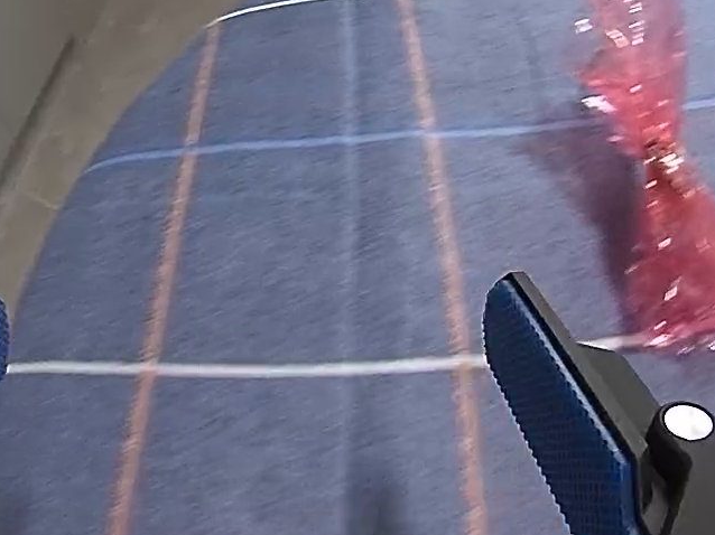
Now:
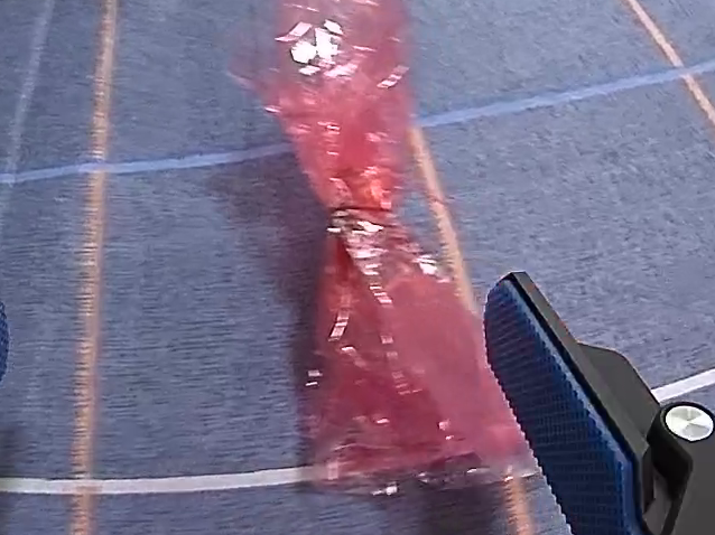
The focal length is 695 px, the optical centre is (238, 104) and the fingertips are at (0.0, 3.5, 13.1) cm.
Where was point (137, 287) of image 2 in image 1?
[480, 217]
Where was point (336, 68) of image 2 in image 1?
[643, 56]
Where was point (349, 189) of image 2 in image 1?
[655, 134]
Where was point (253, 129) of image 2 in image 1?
[543, 110]
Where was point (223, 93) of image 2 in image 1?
[516, 83]
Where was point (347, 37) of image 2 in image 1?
[649, 36]
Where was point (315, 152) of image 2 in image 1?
[625, 111]
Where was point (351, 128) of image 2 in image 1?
[654, 96]
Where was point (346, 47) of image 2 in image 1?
[648, 43]
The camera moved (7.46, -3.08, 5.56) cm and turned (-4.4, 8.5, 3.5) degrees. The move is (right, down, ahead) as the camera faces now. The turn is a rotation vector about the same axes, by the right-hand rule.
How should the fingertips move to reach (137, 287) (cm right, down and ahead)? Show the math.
Match in image 1: (480, 217)
Lens distortion: too large to triangulate
Estimated depth ≈ 17.3 cm
Right of the camera ≈ -2.6 cm
Down from the camera ≈ 4.7 cm
Offset = (right, down, depth) - fingertips = (-2.6, 4.7, 17.3) - (0.0, 3.5, 13.1) = (-2.6, 1.2, 4.2) cm
Would closing now pinch that exact spot? no
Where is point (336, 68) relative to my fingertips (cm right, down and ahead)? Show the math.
Match in image 1: (643, 56)
Lens distortion: too large to triangulate
Estimated depth ≈ 15.1 cm
Right of the camera = (x - centre x) × depth / focal length = (336 - 238) × 15.1 / 695 = 2.1 cm
Down from the camera = (y - centre y) × depth / focal length = (68 - 104) × 15.1 / 695 = -0.8 cm
Offset = (right, down, depth) - fingertips = (2.1, -0.8, 15.1) - (0.0, 3.5, 13.1) = (2.1, -4.3, 2.0) cm
Would closing now pinch that exact spot? no
